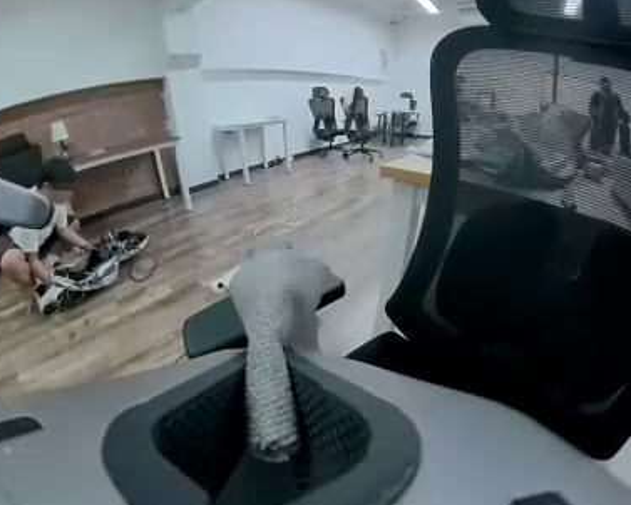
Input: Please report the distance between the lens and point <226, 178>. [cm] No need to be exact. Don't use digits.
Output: Three hundred nine centimetres.
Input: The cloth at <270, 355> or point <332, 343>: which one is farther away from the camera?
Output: Point <332, 343>.
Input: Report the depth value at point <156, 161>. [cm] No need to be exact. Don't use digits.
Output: Two hundred thirty-eight centimetres.
